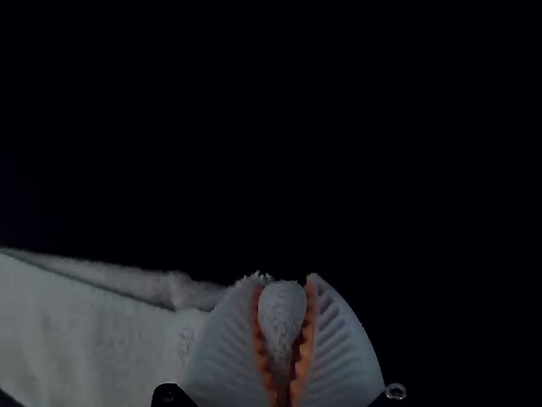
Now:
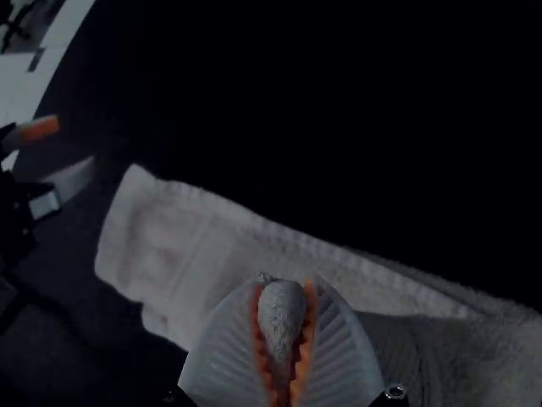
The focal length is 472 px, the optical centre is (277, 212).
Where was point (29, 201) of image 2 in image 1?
out of view
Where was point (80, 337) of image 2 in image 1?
out of view
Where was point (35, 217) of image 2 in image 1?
out of view
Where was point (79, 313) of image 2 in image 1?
out of view
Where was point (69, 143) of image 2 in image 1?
out of view
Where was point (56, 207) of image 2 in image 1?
out of view
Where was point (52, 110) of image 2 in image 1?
out of view
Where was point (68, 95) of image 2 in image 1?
out of view
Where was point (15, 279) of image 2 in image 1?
out of view
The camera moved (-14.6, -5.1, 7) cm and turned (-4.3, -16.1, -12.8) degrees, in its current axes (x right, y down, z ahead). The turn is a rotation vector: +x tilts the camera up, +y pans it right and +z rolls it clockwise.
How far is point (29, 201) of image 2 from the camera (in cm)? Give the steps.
In image 1: out of view, so can't triangulate
Depth: about 25.7 cm
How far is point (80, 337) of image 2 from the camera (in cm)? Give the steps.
In image 1: out of view, so can't triangulate
Depth: about 36.7 cm
